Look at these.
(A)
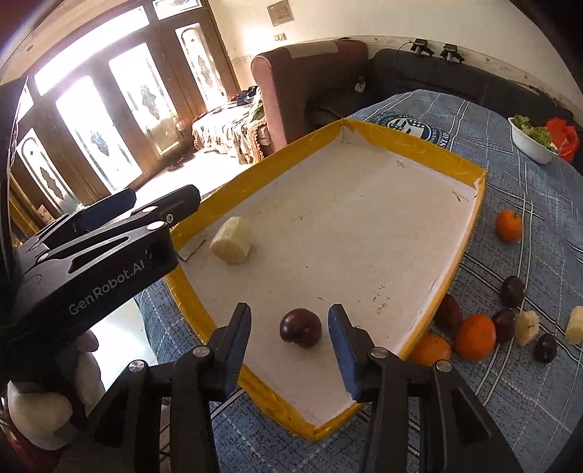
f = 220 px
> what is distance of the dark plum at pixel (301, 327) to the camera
Roughly 14.6 cm
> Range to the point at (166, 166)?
Roughly 254.5 cm
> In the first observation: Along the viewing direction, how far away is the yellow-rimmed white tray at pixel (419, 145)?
Roughly 23.5 cm
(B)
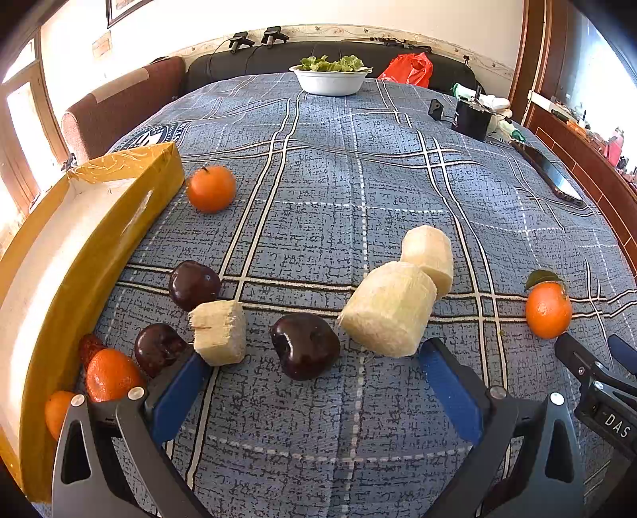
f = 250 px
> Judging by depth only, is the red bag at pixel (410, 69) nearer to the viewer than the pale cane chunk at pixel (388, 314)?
No
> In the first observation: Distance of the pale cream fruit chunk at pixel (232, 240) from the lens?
Roughly 18.9 cm
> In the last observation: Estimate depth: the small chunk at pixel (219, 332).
Roughly 9.2 cm
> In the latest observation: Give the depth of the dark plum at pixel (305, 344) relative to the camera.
Roughly 9.5 cm
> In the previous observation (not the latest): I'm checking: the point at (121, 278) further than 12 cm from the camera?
No
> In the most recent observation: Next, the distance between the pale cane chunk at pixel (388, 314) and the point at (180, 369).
Roughly 8.4 cm
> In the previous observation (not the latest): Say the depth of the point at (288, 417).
Roughly 9.6 cm
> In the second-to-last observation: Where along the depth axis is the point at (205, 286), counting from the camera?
Roughly 20.7 cm
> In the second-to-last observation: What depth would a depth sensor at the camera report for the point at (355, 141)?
Roughly 30.3 cm
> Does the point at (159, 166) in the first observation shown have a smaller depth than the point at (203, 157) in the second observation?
No
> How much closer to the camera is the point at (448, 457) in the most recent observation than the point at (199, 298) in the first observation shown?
12.5 cm
